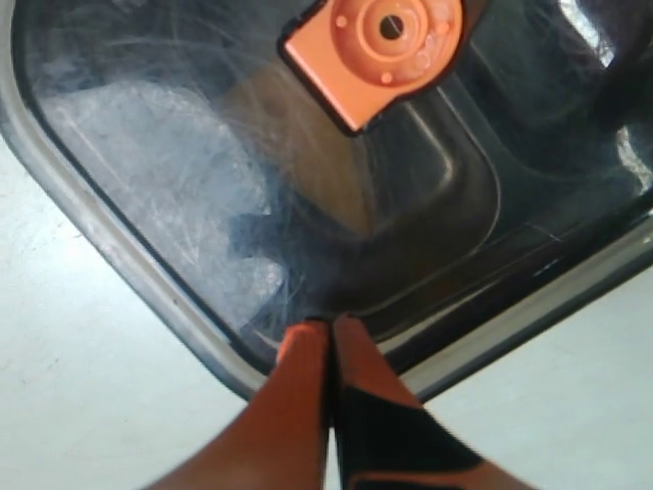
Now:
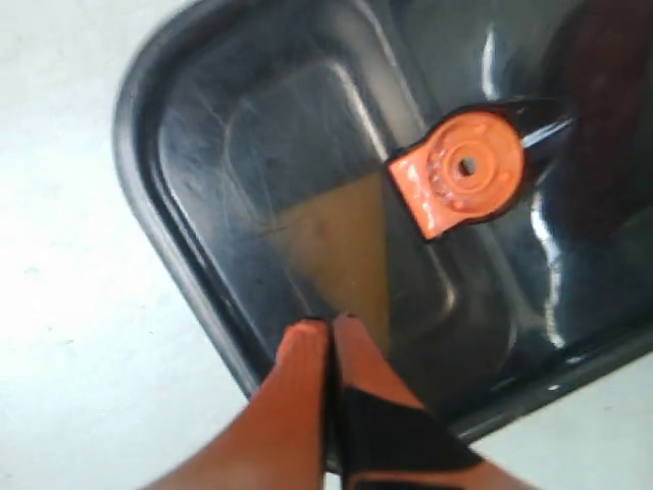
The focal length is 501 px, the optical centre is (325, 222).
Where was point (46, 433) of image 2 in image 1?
[76, 321]
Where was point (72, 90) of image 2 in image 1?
out of view
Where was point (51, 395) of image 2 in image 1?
[71, 286]
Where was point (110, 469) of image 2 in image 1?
[140, 349]
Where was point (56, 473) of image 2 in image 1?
[94, 356]
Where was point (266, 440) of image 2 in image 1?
on the gripper
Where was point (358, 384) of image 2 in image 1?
on the gripper
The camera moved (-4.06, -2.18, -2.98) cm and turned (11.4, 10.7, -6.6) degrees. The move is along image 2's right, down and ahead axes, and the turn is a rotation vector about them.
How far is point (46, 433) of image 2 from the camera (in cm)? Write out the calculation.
Same point in image 1: (76, 321)
Lens distortion: small
Corrected for the turn = (76, 321) rotated by (-11.4, -10.7, 6.6) degrees = (-94, 409)
Shift in x = -94 - 46 = -140 px
Pixels from centre = -94 - 325 = -419 px
Depth = (focal length * move right - pixels from centre * move ahead) / shift = (501 * (-4.06) - (-419) * (-2.98)) / (-140) = (-2034.06 - 1248.62) / (-140) = -3282.68 / (-140) = 23.4 cm
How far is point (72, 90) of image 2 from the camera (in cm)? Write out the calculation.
Same point in image 1: out of view, so can't triangulate
Depth: about 21.7 cm
